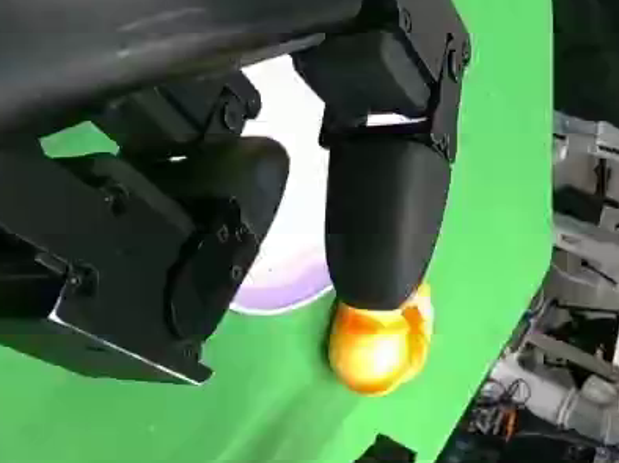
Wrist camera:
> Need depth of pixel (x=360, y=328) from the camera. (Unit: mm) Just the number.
420
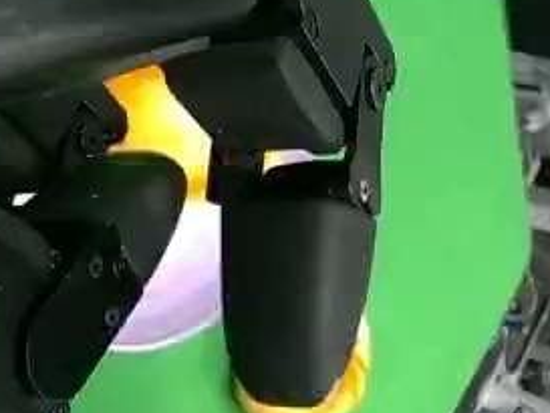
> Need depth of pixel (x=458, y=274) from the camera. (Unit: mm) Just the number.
679
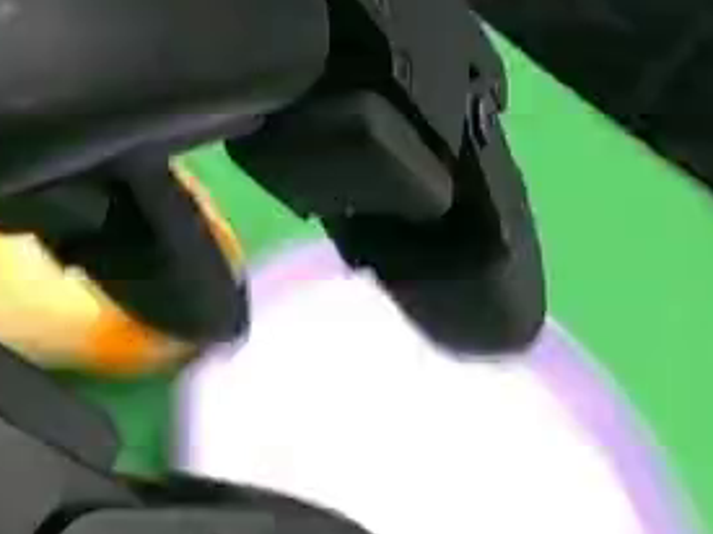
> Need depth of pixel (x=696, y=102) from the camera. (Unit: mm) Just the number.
924
